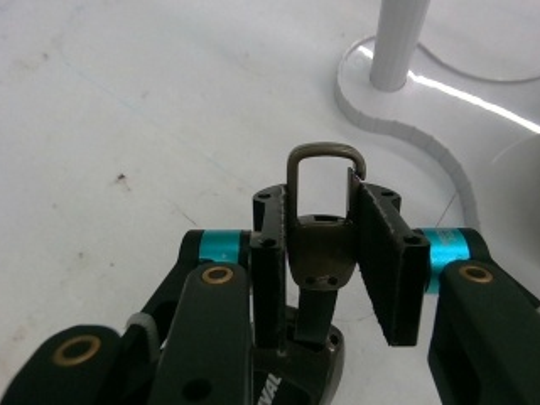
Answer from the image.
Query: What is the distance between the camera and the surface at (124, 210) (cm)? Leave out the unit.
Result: 21.8
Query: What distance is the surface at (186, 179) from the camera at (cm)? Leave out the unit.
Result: 21.7
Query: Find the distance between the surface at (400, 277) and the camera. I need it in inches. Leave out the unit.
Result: 2.8
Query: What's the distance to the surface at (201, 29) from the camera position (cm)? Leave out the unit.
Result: 24.6
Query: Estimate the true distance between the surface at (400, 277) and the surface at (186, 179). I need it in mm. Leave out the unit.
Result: 167
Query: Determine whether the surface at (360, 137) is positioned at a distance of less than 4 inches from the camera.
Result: no
